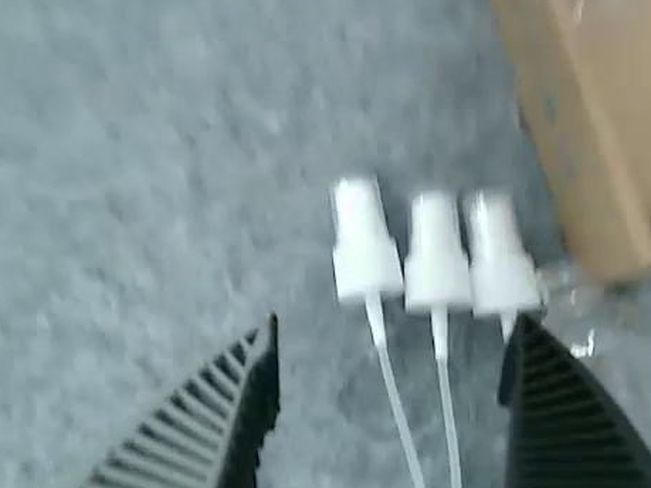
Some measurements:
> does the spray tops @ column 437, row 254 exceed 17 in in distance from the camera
no
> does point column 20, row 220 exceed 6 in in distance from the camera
yes
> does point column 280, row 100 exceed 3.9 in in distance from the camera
yes
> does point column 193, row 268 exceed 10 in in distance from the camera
no
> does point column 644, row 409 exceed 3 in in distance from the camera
yes
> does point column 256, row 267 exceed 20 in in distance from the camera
no
